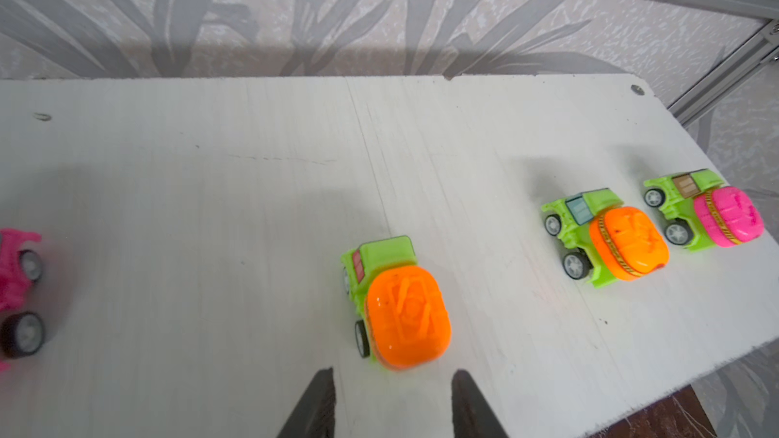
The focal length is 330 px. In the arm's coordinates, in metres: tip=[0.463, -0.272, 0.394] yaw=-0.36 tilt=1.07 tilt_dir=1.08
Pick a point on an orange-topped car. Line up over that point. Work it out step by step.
Orange-topped car: at (399, 312)
Spot straight below the gripper: (373, 403)
Gap right in the picture ≈ 0.001 m
Gap up in the picture ≈ 0.021 m
Picture right, in the arm's axes = (cos(yaw), sin(yaw)) = (cos(-0.36), sin(-0.36)) = (0.936, -0.352)
Picture up, in the arm's axes = (-sin(yaw), cos(yaw)) = (0.352, 0.936)
Move = gap right × picture right + gap up × picture up = 0.001 × (0.936, -0.352) + 0.021 × (0.352, 0.936) = (0.008, 0.019) m
New position = tip + move = (0.463, -0.272) + (0.008, 0.019) = (0.471, -0.253) m
Length of the move = √(0.008² + 0.019²) = 0.021 m
Lined up already (within 0.02 m)? 0.021 ≥ 0.02, so no
